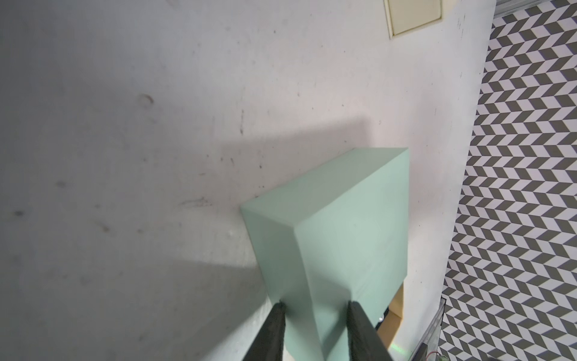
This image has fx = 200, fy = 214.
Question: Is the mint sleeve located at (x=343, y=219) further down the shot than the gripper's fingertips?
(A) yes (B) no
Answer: (B)

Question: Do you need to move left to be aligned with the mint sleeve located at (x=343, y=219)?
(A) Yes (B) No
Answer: (B)

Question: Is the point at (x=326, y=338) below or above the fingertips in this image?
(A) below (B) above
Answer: (A)

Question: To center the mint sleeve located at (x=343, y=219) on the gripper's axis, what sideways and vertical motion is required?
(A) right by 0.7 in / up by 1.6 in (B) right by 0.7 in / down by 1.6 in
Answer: (A)

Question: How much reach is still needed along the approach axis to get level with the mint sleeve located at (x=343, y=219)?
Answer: 0.3 in.

